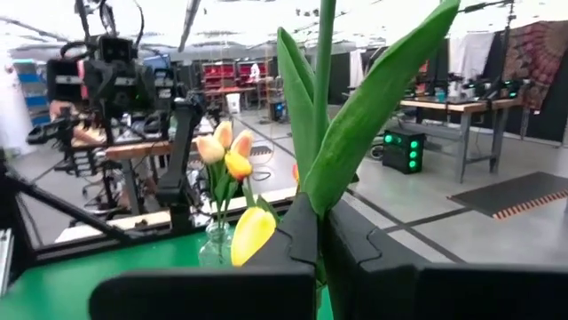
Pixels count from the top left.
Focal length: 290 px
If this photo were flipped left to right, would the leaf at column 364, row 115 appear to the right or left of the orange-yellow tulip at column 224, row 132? left
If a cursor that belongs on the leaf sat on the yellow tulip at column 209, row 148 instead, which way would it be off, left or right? left
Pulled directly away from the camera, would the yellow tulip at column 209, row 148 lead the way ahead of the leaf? yes
